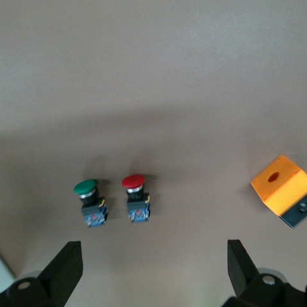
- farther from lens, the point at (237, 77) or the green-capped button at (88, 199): green-capped button at (88, 199)
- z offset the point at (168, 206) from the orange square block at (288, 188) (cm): 11.1
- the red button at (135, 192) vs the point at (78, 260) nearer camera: point at (78, 260)
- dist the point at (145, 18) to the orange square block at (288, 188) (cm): 32.3
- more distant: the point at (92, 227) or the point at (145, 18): point at (92, 227)
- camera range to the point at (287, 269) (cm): 46.8
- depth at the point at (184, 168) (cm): 42.7
